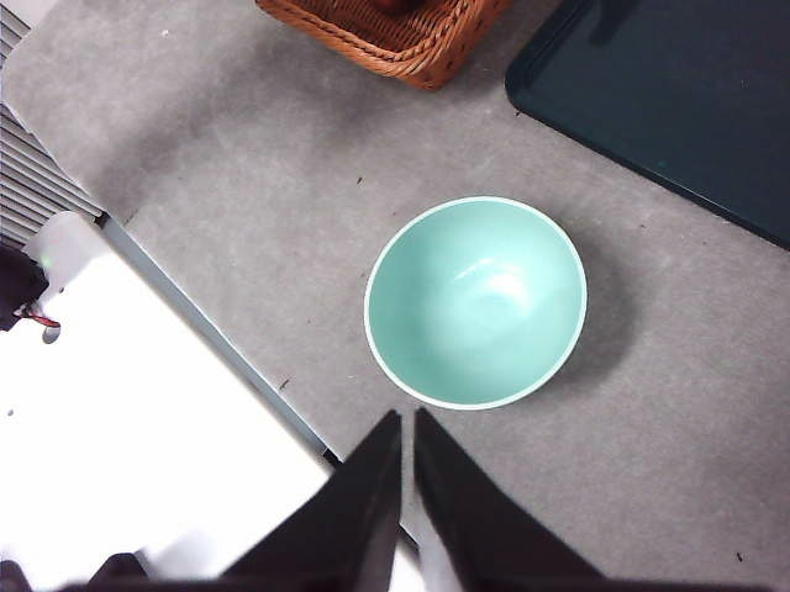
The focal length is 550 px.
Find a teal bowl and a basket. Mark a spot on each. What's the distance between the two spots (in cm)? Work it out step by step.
Teal bowl: pixel (475, 295), depth: about 35.5 cm
Basket: pixel (421, 48), depth: about 35.6 cm
Offset in the image plane: about 16.1 cm
Depth offset = 35.6 - 35.5 = 0.1 cm
Distance = sqrt(offset in the image plane^2 + depth offset^2) = sqrt(16.1^2 + 0.1^2) = 16.1 cm
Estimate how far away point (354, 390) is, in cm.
36.0
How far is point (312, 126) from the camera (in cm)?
44.7
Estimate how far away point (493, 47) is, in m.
0.41
